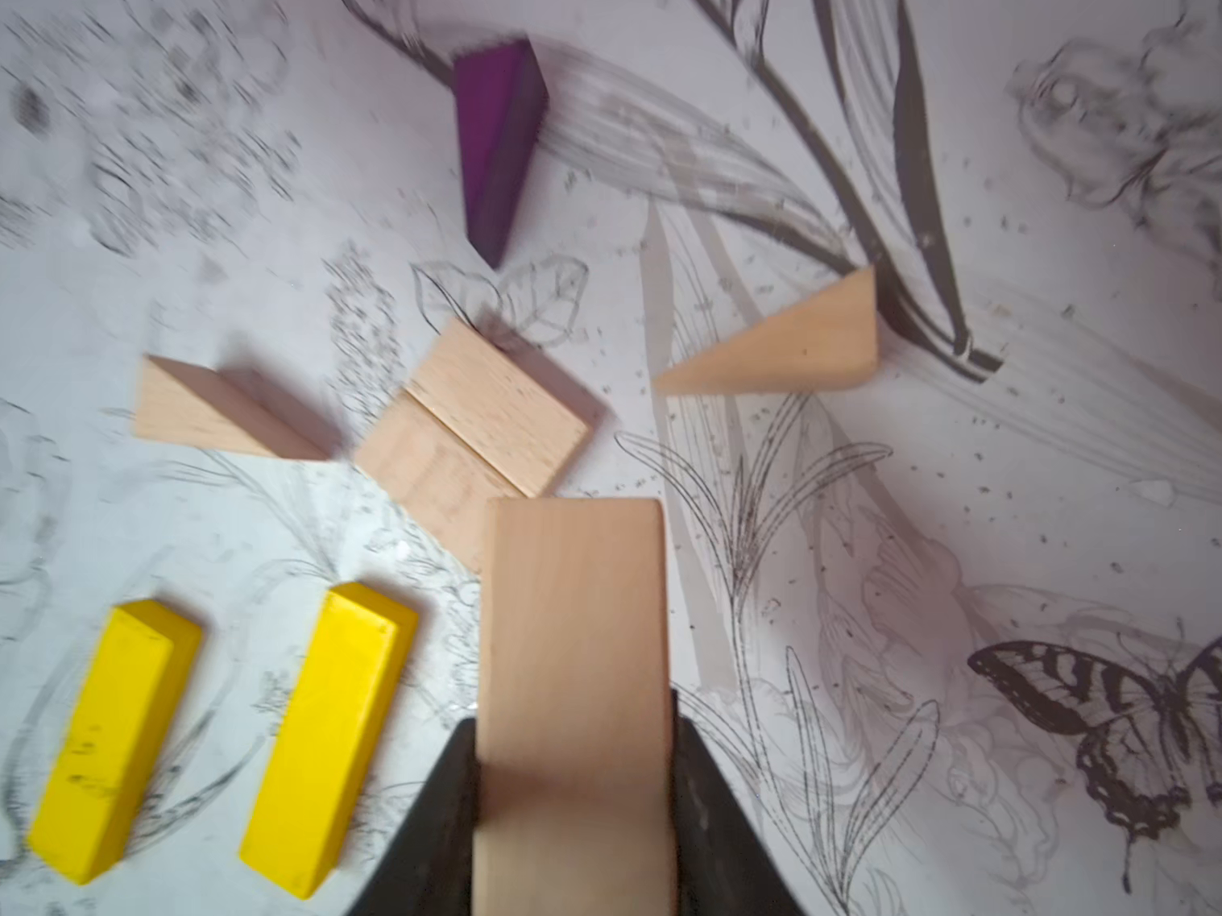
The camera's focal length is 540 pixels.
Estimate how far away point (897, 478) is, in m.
0.168
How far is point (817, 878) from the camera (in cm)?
16.4
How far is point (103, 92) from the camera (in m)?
0.240
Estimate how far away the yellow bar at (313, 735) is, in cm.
18.6
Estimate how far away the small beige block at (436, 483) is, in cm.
17.6
